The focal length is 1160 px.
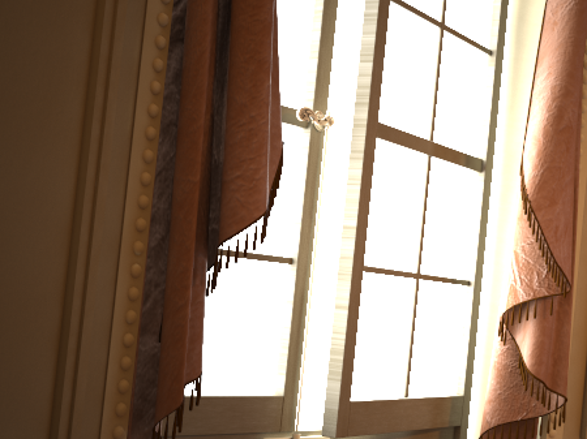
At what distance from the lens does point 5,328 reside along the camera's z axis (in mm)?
1777

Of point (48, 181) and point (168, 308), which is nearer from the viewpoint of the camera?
point (48, 181)

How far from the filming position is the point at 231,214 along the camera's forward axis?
1.99 meters

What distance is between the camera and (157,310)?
216 cm

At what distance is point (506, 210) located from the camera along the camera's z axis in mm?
3123

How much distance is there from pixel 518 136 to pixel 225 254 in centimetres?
102

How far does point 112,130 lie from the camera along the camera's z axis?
75.5 inches

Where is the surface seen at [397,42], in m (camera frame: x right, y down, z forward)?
(0.24, -0.42, 2.73)

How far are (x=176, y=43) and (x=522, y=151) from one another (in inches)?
42.6

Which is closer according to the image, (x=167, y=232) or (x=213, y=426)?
(x=167, y=232)

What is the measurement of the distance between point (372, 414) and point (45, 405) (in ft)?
3.32

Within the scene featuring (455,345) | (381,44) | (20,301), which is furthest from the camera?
(455,345)

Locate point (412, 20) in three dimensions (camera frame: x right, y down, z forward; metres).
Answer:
(0.29, -0.48, 2.78)

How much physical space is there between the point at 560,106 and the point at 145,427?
1316mm

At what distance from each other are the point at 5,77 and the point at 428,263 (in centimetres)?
140

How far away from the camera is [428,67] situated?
2.85 m

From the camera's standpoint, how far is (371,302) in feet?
8.83

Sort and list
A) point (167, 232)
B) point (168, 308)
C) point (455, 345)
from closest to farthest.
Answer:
point (168, 308) → point (167, 232) → point (455, 345)

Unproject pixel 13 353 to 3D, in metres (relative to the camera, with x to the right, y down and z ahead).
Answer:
(-0.41, 0.20, 1.79)

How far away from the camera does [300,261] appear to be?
263 cm

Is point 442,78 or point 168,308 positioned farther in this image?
point 442,78

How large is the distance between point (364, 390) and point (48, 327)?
3.33 feet

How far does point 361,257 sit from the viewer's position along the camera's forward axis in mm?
2615
